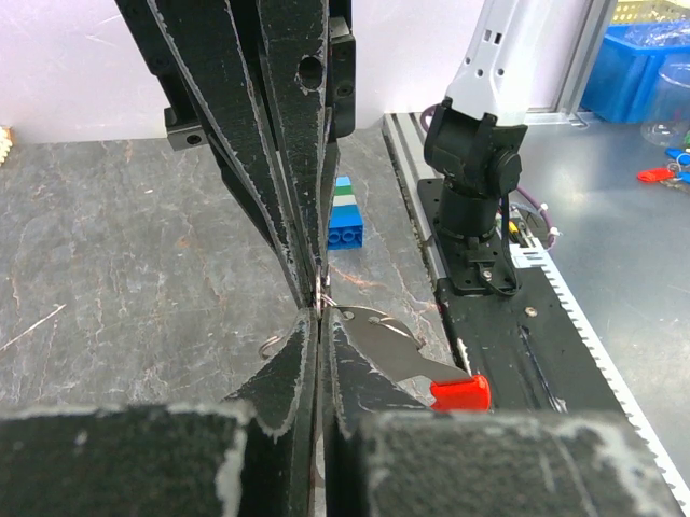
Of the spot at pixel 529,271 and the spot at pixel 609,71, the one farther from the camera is the spot at pixel 609,71.
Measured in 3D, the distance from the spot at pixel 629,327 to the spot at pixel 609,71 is forty-six centimetres.
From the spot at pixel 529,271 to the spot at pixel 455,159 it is fifteen centimetres.
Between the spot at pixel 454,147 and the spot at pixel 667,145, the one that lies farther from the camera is the spot at pixel 667,145.
